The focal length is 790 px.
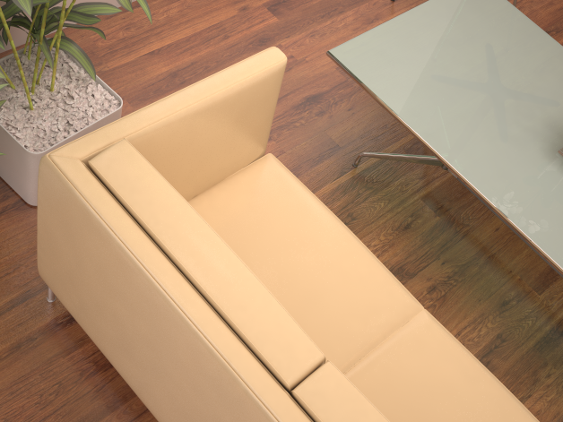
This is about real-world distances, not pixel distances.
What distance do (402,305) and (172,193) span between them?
910mm

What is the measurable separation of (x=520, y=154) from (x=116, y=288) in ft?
5.13

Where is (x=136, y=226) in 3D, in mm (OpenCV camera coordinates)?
(-368, 39, 1999)

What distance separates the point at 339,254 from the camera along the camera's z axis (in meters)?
2.58

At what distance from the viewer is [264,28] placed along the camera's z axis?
12.5ft

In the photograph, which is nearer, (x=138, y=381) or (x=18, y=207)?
(x=138, y=381)

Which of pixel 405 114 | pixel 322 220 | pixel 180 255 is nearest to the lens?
pixel 180 255

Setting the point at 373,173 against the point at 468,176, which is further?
the point at 373,173

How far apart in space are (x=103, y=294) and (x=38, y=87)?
40.3 inches

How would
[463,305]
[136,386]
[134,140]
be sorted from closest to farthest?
[134,140] → [136,386] → [463,305]

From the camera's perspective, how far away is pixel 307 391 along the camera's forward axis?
5.97 feet

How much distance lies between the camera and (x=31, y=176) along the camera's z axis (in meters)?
2.75

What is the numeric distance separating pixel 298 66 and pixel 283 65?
121 cm

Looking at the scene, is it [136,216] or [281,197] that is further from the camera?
[281,197]

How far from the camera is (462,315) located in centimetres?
310

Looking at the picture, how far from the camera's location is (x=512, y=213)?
2701mm

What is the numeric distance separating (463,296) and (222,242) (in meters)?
1.49

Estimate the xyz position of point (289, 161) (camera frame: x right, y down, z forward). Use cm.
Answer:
(3, -20, 335)

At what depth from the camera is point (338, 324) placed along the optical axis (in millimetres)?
2435

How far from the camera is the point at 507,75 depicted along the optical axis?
10.3 feet

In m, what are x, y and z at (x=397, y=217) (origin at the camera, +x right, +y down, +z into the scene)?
(0.48, 0.03, 3.32)

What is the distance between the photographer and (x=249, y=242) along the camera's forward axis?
2527 millimetres

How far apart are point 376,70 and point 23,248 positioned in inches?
56.1
